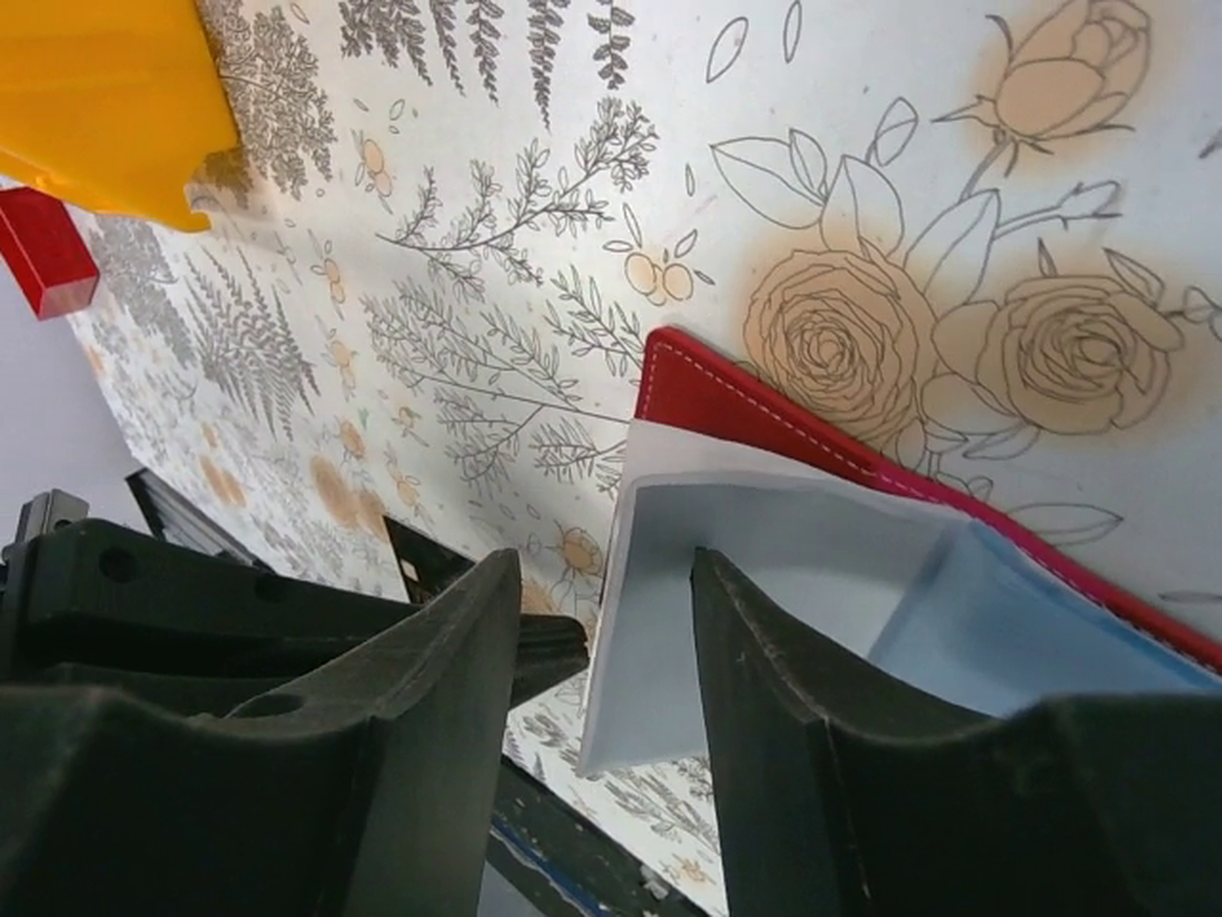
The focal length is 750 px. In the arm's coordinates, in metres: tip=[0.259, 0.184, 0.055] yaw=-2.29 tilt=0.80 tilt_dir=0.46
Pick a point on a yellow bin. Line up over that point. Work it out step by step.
Yellow bin: pixel (111, 96)
Spot straight below the gripper: (626, 550)
Gap right in the picture: about -0.218 m
Gap up in the picture: about 0.065 m
Picture right, in the arm's axes = (cos(yaw), sin(yaw)) = (cos(-2.29), sin(-2.29)) = (-0.659, -0.752)
Picture up, in the arm's axes = (-sin(yaw), cos(yaw)) = (0.752, -0.659)
Move = gap right * picture right + gap up * picture up = -0.218 * (-0.659, -0.752) + 0.065 * (0.752, -0.659) = (0.193, 0.121) m
Target = tip + move = (0.259, 0.184) + (0.193, 0.121) = (0.452, 0.305) m
Distance to move = sqrt(0.193^2 + 0.121^2) = 0.228 m
Lined up to begin with (within 0.02 m)? 0.228 >= 0.02, so no
